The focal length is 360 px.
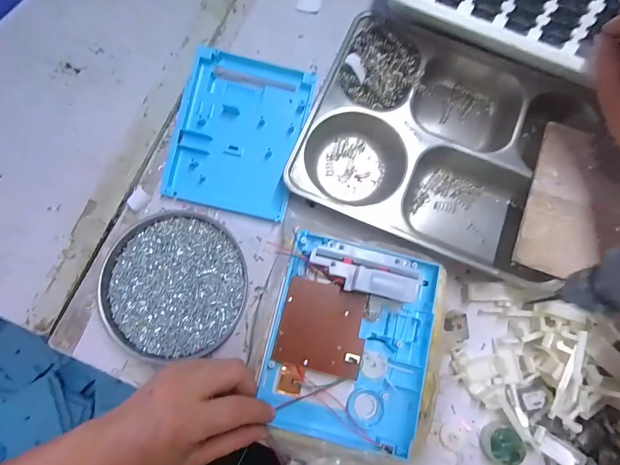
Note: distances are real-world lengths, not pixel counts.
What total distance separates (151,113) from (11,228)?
0.601 feet

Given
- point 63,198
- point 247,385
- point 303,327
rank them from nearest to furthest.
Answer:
1. point 247,385
2. point 303,327
3. point 63,198

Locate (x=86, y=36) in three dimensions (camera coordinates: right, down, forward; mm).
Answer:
(-252, -221, 394)

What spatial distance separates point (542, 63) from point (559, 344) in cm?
25.3

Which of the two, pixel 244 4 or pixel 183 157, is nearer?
pixel 183 157

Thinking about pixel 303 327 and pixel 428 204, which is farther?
pixel 428 204

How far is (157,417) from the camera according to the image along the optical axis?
25.9 centimetres

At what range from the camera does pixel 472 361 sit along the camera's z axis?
1.144 feet

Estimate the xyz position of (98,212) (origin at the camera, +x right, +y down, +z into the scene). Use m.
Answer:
(-0.216, -0.020, 0.360)

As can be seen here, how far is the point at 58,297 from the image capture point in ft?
1.13

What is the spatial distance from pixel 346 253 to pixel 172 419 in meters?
0.18

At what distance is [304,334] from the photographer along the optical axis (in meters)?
0.31

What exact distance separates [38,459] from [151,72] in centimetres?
37.0

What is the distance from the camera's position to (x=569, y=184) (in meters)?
0.34

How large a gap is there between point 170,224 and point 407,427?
0.924 ft

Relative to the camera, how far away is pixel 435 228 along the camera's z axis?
371mm

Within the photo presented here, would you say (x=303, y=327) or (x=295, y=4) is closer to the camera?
(x=303, y=327)

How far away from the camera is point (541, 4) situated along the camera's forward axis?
1.030 ft

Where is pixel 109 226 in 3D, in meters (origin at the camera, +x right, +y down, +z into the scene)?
(-0.204, -0.006, 0.359)

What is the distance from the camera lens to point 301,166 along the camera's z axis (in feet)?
1.12

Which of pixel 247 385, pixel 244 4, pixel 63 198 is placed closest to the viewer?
pixel 247 385

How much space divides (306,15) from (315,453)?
1.502 ft

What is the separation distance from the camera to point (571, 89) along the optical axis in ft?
1.17
